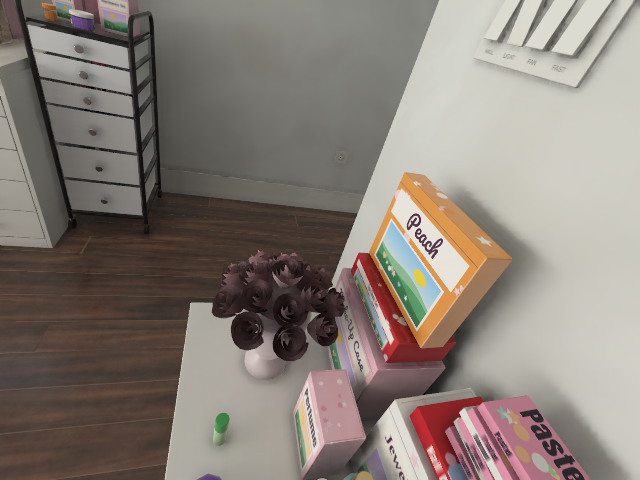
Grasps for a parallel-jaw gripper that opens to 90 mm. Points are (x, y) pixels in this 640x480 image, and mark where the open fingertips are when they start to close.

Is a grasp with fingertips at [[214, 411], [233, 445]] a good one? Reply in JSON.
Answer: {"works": true}

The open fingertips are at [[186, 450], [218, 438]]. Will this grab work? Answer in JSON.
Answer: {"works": false, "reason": "finger_hits_object"}

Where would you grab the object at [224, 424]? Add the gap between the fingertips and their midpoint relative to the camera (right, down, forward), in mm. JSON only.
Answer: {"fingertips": [[207, 428], [234, 431]], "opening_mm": 40, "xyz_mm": [-146, 279, 456]}

